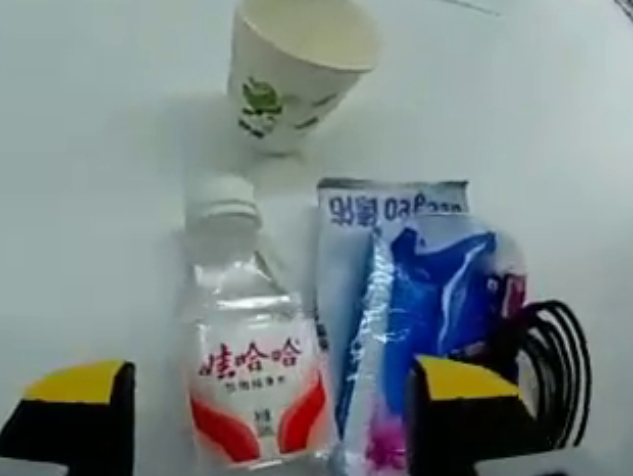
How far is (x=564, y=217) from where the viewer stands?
0.328 metres

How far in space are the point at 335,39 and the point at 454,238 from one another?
0.384 feet

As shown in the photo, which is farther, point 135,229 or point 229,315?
point 135,229

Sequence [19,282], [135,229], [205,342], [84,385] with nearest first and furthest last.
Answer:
[84,385], [205,342], [19,282], [135,229]

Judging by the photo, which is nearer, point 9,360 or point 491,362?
point 9,360

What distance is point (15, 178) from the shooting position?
0.178m

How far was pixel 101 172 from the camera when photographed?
7.82 inches

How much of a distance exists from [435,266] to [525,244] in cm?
12.1

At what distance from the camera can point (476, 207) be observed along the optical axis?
11.38 inches

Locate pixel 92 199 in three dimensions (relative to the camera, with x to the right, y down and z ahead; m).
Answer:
(-0.110, -0.017, 0.192)

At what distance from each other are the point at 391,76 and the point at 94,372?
0.293m

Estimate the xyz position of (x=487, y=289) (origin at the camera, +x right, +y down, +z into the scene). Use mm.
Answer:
(96, 31, 228)

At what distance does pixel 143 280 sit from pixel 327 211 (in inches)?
3.86

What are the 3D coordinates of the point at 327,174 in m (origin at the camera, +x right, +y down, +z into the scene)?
(0.007, -0.037, 0.251)

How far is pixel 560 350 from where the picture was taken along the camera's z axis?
0.825ft

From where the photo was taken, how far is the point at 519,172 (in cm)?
32.7

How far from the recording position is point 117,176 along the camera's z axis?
0.202 metres

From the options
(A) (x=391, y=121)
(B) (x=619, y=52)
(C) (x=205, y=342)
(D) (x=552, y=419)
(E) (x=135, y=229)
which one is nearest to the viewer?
(C) (x=205, y=342)

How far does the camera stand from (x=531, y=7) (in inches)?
20.91

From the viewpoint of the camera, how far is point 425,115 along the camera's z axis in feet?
1.013

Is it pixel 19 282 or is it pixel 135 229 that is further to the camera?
pixel 135 229

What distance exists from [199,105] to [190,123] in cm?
1.5

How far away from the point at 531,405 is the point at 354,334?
143 millimetres
